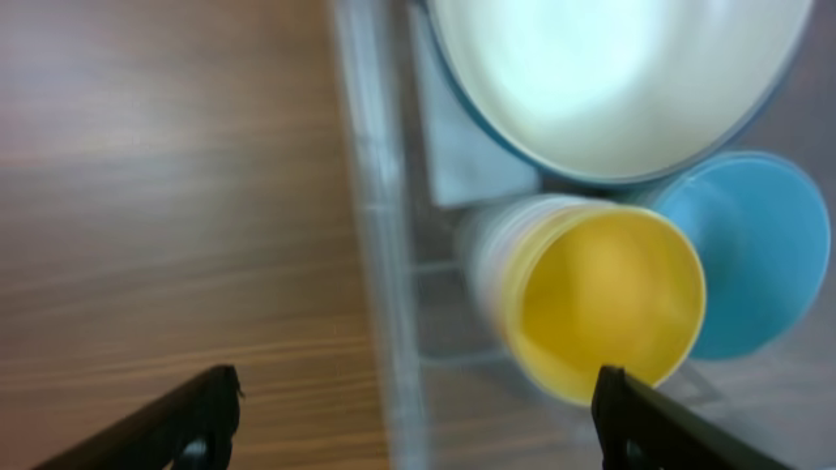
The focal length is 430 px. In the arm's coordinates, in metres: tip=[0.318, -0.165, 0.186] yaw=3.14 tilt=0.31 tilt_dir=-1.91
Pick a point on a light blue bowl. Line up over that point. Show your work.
Light blue bowl: at (745, 203)
Spot straight below the gripper: (387, 237)
Gap right in the image ≈ 0.230 m
Gap up in the image ≈ 0.027 m
Image right, in the arm's axes = (cos(yaw), sin(yaw)) = (cos(3.14), sin(3.14)) = (-1.000, 0.002)
Image up, in the arm's axes = (-sin(yaw), cos(yaw)) = (-0.002, -1.000)
Move = gap right · image right + gap up · image up = 0.230 · (-1.000, 0.002) + 0.027 · (-0.002, -1.000) = (-0.230, -0.027) m
New position = tip + move = (0.318, -0.165) + (-0.230, -0.027) = (0.088, -0.192) m
Length of the move = √((-0.230)² + (-0.027)²) = 0.232 m
Lined up before the move (within 0.02 m)? 0.232 ≥ 0.02, so no
